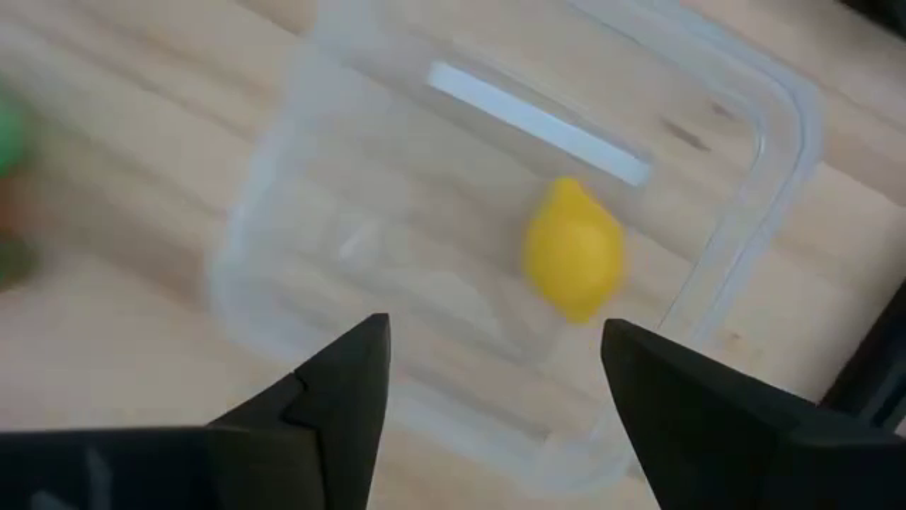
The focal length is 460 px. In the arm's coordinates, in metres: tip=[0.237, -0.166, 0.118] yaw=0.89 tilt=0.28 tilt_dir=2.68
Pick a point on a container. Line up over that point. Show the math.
Container: pixel (463, 99)
Going straight down, the gripper lands at: (485, 273)
Error right in the image: about -0.011 m
Error up in the image: about 0.085 m
Image right, in the arm's axes = (cos(yaw), sin(yaw)) = (cos(0.89), sin(0.89)) = (0.629, 0.777)
Image up, in the arm's axes = (-sin(yaw), cos(yaw)) = (-0.777, 0.629)
Move = error right * image right + error up * image up = -0.011 * (0.629, 0.777) + 0.085 * (-0.777, 0.629) = (-0.073, 0.045) m
Goal = tip + move = (0.237, -0.166) + (-0.073, 0.045) = (0.164, -0.121) m
Distance to move = sqrt((-0.073)^2 + 0.045^2) = 0.086 m
Lined up before moving (within 0.02 m)? 0.086 >= 0.02, so no
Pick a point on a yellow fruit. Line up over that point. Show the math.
Yellow fruit: pixel (574, 235)
Going straight down, the gripper lands at: (485, 273)
Error right in the image: about 0.037 m
Error up in the image: about 0.021 m
Image right, in the arm's axes = (cos(yaw), sin(yaw)) = (cos(0.89), sin(0.89)) = (0.629, 0.777)
Image up, in the arm's axes = (-sin(yaw), cos(yaw)) = (-0.777, 0.629)
Move = error right * image right + error up * image up = 0.037 * (0.629, 0.777) + 0.021 * (-0.777, 0.629) = (0.007, 0.042) m
Goal = tip + move = (0.237, -0.166) + (0.007, 0.042) = (0.244, -0.124) m
Distance to move = sqrt(0.007^2 + 0.042^2) = 0.043 m
Lined up before moving (within 0.02 m)? 0.043 >= 0.02, so no
